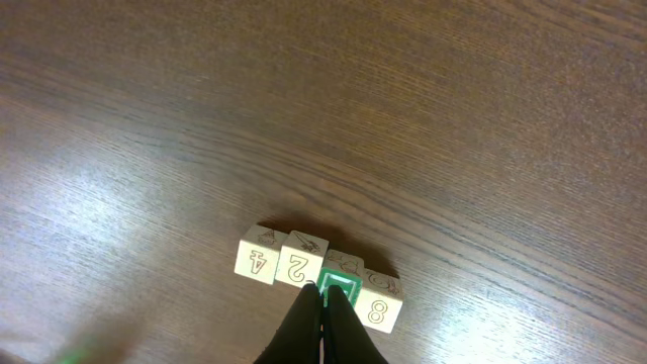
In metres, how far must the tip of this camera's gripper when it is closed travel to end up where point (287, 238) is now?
0.158

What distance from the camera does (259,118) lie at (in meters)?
0.242

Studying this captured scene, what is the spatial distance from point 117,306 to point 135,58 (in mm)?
224

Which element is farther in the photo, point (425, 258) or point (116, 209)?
point (116, 209)

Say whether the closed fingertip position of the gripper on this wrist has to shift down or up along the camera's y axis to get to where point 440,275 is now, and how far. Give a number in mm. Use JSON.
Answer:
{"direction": "down", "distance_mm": 37}

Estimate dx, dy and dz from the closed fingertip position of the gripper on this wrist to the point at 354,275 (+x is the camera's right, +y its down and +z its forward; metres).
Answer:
(0.024, 0.031, 0.132)

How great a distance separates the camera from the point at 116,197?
0.907 ft

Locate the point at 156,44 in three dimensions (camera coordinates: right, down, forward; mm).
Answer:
(-122, -101, 241)

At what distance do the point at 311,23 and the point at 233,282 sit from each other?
21.2cm

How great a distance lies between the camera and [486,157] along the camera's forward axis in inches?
8.76

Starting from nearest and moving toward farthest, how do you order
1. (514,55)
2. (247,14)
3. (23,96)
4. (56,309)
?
(514,55) < (247,14) < (23,96) < (56,309)

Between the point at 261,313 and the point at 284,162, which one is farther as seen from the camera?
the point at 261,313

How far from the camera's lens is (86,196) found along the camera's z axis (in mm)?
281

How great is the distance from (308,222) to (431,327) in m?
0.127

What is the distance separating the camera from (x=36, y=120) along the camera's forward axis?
272 mm

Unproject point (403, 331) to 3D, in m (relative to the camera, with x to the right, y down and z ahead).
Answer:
(0.067, 0.121, 0.262)

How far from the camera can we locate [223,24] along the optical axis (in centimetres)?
23.0

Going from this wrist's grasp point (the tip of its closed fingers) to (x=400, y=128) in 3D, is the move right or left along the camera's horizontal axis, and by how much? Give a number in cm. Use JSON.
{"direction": "right", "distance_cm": 5.6}

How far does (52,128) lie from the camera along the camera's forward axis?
10.69 inches

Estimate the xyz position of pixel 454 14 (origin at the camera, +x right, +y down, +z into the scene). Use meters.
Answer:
(0.085, -0.105, 0.206)

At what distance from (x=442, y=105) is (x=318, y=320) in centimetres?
18.5

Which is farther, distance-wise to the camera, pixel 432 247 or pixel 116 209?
pixel 116 209

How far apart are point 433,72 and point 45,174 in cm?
32.7

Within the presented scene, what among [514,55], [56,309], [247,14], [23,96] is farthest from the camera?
[56,309]

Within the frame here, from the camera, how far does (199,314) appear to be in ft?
0.953

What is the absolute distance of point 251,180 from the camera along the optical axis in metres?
0.253

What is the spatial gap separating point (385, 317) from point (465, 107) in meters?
0.154
